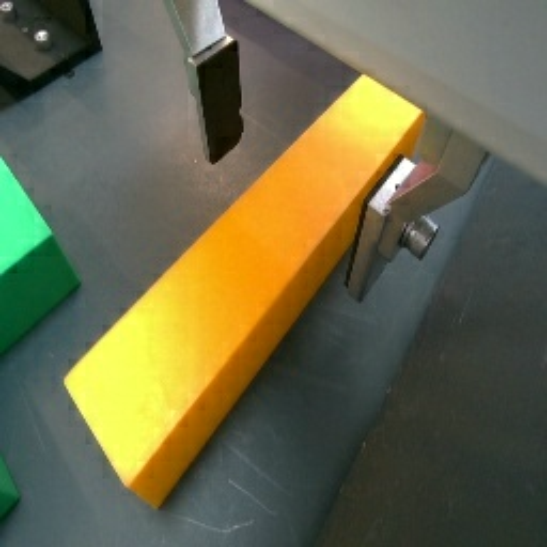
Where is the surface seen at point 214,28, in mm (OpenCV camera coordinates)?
(-21, -71, 129)

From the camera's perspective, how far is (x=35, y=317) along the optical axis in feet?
0.513

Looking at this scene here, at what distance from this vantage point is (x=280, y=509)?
128mm

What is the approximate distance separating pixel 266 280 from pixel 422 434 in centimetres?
6.9

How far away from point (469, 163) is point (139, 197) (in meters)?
0.169

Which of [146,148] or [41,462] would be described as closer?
[41,462]

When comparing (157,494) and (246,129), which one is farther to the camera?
(246,129)

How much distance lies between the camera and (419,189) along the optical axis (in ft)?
0.307

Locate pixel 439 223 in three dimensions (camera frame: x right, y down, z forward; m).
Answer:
(0.099, -0.022, 0.191)

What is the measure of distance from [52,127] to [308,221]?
18.8cm

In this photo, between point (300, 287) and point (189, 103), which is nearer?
point (300, 287)

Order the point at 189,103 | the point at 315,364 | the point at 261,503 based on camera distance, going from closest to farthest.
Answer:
the point at 261,503 < the point at 315,364 < the point at 189,103

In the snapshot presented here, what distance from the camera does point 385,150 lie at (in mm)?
162

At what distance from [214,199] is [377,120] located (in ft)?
0.310

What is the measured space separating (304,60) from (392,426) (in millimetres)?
216

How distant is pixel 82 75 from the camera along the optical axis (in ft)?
0.805

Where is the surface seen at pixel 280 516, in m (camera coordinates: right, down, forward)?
(0.005, 0.070, 0.127)

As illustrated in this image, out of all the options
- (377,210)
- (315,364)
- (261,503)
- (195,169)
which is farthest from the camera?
(195,169)

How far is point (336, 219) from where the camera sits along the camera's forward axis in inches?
5.60

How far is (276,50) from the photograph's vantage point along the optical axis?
26.5 cm

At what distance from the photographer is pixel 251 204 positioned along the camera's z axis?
0.475 ft

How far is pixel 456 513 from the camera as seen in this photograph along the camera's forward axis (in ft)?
0.310

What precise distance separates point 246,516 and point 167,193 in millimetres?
136
